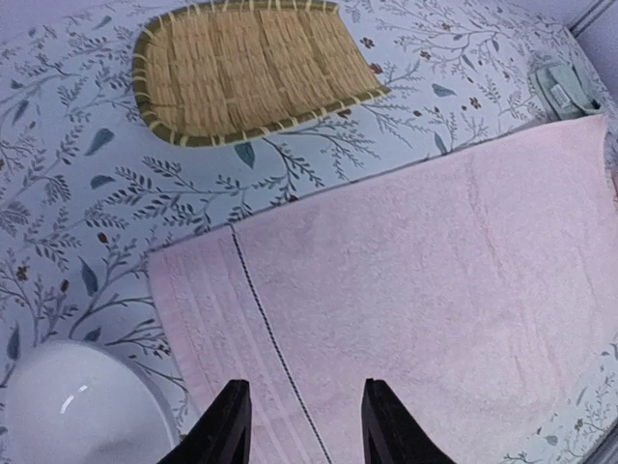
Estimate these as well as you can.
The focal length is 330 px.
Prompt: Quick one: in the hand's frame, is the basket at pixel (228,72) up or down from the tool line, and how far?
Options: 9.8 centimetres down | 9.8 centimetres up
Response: 9.8 centimetres up

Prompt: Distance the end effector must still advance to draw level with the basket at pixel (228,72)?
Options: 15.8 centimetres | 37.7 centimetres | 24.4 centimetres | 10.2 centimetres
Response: 24.4 centimetres

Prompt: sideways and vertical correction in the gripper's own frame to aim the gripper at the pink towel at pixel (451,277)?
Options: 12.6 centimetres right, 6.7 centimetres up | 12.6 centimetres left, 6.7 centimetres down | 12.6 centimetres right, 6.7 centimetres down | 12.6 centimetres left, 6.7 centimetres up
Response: 12.6 centimetres right, 6.7 centimetres down

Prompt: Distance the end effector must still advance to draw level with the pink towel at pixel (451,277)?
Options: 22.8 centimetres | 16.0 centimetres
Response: 16.0 centimetres

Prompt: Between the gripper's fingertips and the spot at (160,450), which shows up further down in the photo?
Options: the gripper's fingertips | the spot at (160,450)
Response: the spot at (160,450)

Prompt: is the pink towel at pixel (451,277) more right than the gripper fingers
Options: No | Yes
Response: Yes

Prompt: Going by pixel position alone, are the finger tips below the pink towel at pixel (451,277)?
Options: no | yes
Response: yes

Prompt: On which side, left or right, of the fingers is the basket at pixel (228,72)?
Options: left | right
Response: left

